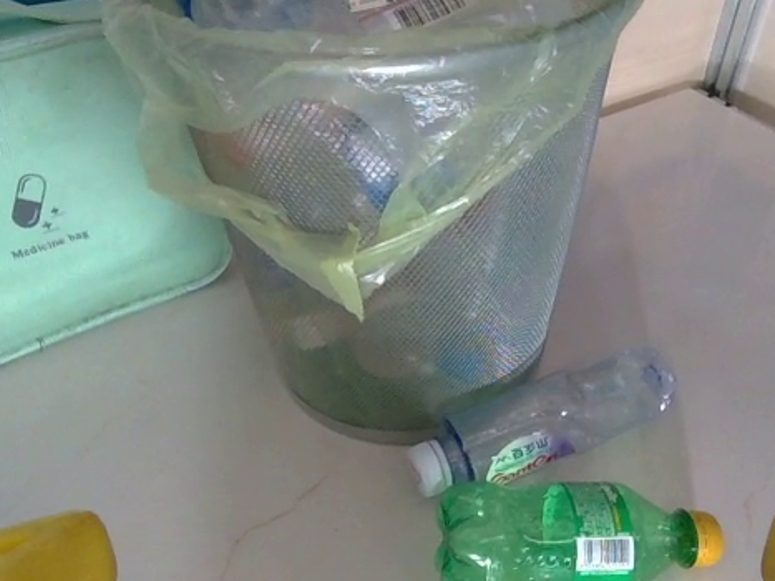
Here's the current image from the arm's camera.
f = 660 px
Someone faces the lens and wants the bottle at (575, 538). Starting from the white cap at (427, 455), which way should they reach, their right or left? left
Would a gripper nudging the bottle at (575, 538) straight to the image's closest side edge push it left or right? right
